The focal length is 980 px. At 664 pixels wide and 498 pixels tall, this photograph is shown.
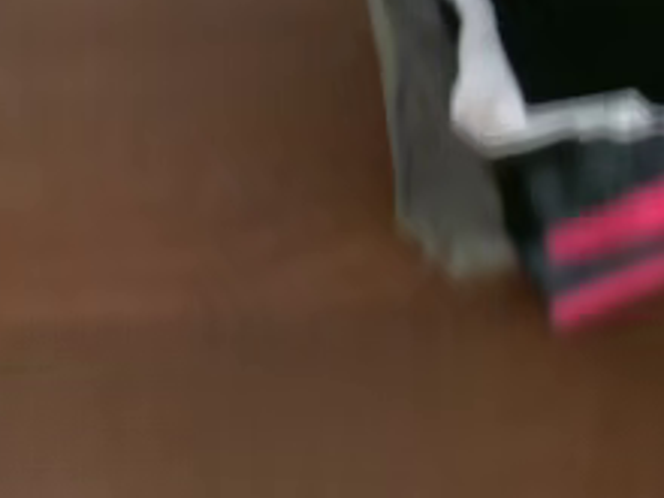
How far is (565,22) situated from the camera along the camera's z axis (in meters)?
0.536

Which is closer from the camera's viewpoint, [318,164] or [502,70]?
[502,70]

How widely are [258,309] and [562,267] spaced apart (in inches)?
6.67

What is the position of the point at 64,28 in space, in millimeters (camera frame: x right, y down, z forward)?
(-182, -150, 649)

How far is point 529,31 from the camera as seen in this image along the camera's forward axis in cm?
54.5

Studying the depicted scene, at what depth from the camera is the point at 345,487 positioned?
0.531 m

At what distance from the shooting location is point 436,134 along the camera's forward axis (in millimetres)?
575

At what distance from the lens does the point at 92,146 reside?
61.2 centimetres

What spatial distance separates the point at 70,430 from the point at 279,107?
242 millimetres

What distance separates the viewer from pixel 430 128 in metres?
0.576

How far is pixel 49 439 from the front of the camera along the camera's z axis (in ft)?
1.745

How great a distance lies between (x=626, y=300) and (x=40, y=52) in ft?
1.307

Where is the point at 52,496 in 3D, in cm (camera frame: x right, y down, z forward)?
(-15.4, 13.6, 51.9)

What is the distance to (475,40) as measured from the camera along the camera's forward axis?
1.816 feet

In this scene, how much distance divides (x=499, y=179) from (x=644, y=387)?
0.138 metres

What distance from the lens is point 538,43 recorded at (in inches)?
21.39

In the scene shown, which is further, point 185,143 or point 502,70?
point 185,143

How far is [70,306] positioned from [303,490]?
0.173 metres

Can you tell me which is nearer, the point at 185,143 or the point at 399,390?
the point at 399,390

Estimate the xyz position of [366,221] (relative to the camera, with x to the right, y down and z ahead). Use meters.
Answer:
(0.018, -0.016, 0.599)

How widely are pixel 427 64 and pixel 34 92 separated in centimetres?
25.2
